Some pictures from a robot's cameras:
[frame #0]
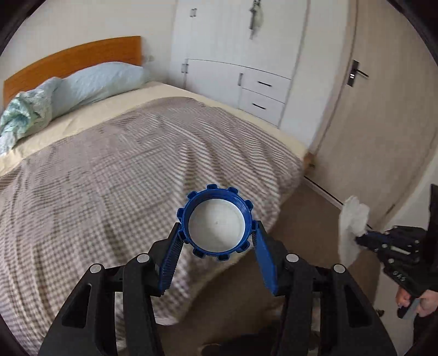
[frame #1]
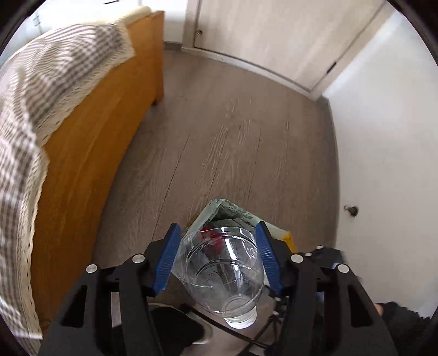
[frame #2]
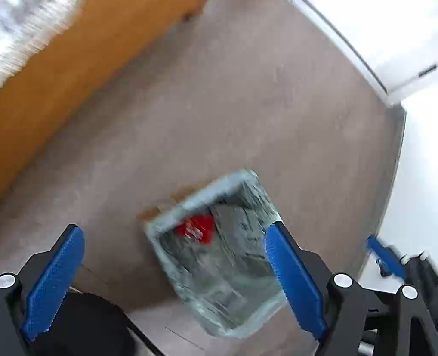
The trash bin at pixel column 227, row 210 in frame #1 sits three hundred eighty-four millimetres from the camera.
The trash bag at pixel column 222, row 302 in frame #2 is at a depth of five hundred forty-one millimetres.
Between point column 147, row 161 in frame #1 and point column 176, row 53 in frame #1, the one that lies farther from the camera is point column 176, row 53 in frame #1.
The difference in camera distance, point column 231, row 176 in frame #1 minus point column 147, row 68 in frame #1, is two hundred seventeen millimetres.
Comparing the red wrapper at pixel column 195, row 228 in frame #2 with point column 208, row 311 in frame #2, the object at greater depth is the red wrapper at pixel column 195, row 228 in frame #2.
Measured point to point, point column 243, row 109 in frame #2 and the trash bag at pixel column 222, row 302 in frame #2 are four hundred ninety-three millimetres apart.
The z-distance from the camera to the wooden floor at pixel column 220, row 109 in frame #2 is six hundred eighty-five millimetres.
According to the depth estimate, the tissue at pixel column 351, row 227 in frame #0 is one hundred sixty-five millimetres from the camera.
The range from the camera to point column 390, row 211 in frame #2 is eight hundred twelve millimetres.
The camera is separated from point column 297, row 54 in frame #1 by six hundred thirty-nine millimetres.
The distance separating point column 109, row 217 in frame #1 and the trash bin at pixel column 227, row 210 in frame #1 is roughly four hundred twenty-four millimetres.
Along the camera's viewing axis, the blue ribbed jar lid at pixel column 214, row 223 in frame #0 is one hundred thirty-three millimetres out.
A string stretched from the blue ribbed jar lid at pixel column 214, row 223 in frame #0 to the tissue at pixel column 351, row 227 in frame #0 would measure one hundred eighty-six millimetres.
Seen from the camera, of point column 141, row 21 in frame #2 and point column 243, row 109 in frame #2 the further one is point column 243, row 109 in frame #2.
